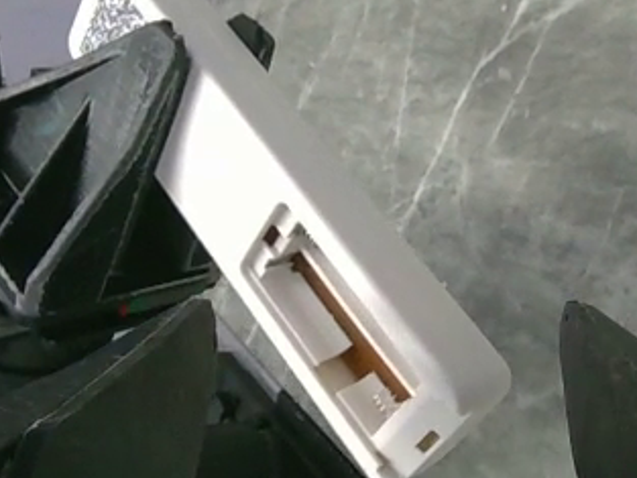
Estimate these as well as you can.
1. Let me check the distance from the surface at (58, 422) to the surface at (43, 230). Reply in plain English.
In the real scene, the surface at (58, 422) and the surface at (43, 230) are separated by 14.2 centimeters, point to point.
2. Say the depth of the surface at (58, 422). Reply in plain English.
In camera coordinates, the surface at (58, 422) has a depth of 9.2 centimeters.
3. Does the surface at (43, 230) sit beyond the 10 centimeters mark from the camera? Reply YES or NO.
YES
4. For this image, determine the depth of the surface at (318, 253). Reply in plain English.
The surface at (318, 253) lies at roughly 17.8 centimeters from the camera.
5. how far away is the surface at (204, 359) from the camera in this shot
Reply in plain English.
In this image, the depth of the surface at (204, 359) is roughly 14.5 centimeters.
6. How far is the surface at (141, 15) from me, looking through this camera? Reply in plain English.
The surface at (141, 15) sits 20.1 centimeters from the camera.
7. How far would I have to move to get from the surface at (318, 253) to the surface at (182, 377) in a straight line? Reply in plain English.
The segment joining the surface at (318, 253) and the surface at (182, 377) has a length of 5.5 centimeters.
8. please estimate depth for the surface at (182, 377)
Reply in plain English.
The distance between the lens and the surface at (182, 377) is 13.1 centimeters.
